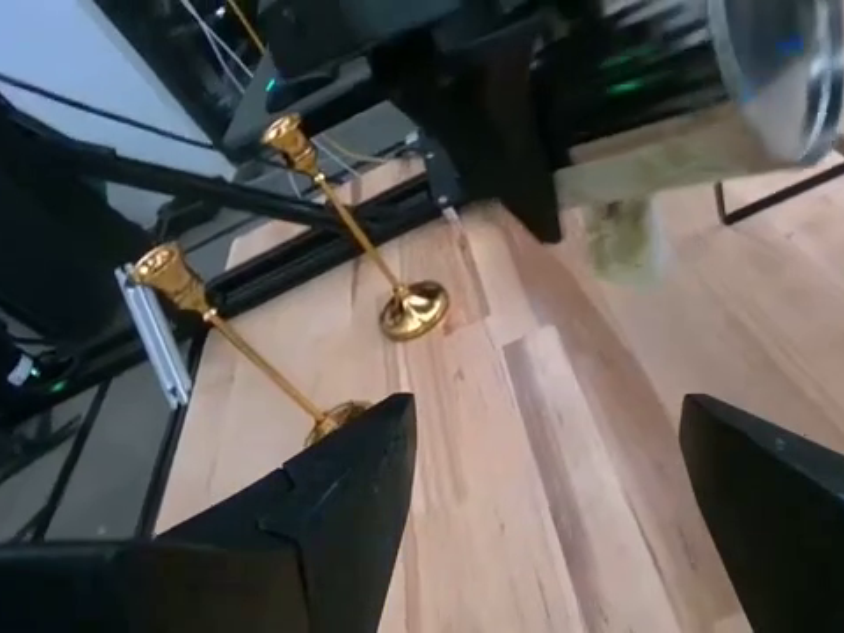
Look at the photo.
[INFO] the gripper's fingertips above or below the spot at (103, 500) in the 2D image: above
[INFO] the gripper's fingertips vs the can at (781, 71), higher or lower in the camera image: lower
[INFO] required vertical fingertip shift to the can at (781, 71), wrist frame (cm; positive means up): 6.3
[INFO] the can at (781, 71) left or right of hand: right
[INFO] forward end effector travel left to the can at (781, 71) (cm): 5.9
